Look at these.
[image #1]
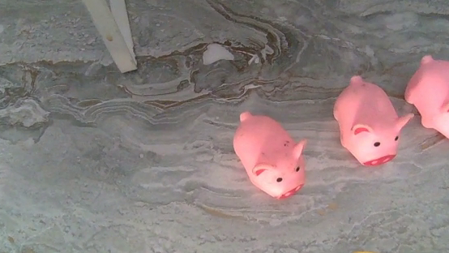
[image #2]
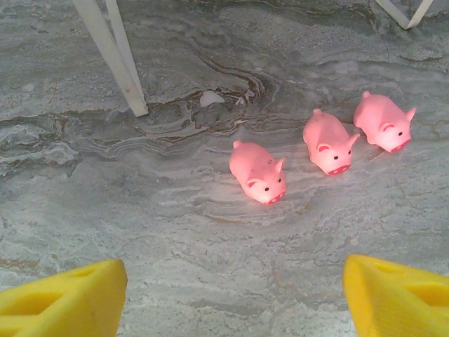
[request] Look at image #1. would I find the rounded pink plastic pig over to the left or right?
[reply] right
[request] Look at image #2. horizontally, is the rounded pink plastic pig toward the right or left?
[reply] right
